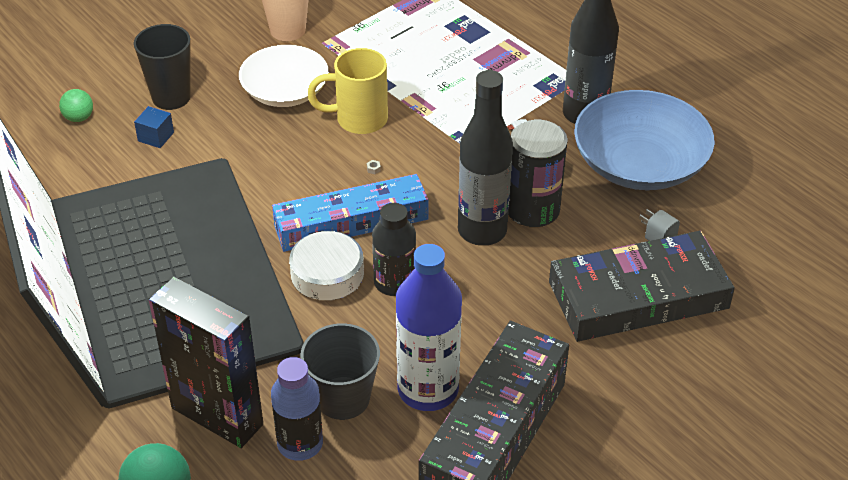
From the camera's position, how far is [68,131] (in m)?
1.78

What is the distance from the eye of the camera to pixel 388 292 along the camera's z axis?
5.180 ft

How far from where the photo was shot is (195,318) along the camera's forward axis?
1.33 m

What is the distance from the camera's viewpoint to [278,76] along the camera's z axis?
1.85 metres

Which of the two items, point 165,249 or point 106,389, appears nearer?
point 106,389

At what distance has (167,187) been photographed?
66.52 inches

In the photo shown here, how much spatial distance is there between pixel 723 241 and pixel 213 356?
2.136 ft

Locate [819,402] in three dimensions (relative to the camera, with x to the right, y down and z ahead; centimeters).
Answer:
(42.5, 17.5, 147.7)

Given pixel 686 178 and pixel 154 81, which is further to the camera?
pixel 154 81

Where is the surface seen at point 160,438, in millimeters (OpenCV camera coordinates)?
(-277, 208, 1442)

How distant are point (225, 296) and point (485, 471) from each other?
0.40 metres

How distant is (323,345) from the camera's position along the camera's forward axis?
1.46m

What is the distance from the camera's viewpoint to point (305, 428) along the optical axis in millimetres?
1386

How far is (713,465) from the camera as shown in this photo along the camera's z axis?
1.42m

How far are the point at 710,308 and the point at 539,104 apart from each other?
405mm

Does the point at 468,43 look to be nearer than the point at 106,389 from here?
No

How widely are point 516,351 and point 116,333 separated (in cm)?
44.8
